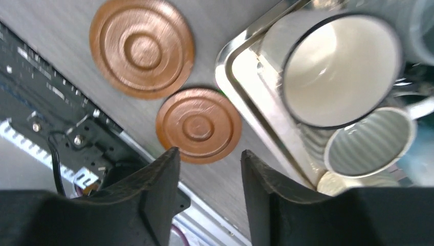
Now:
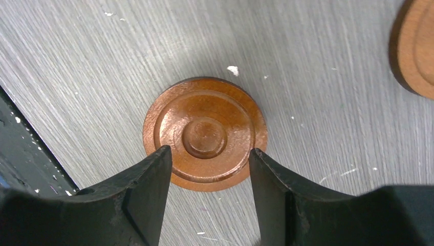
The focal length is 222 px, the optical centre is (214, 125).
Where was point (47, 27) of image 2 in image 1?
out of view
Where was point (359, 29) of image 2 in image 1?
out of view
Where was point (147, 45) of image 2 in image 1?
out of view
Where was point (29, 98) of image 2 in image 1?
out of view
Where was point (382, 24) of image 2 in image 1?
out of view
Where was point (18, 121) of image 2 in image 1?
out of view
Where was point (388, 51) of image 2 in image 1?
out of view
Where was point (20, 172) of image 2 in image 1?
out of view
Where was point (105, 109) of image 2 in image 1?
out of view
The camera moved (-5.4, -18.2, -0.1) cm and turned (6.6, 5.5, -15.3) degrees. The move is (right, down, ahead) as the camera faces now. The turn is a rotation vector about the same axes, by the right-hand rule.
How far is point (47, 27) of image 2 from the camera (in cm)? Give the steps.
In image 1: out of view, so can't triangulate
Estimated depth ≈ 17.1 cm
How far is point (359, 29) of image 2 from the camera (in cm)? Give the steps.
In image 1: out of view, so can't triangulate
Estimated depth ≈ 16.8 cm
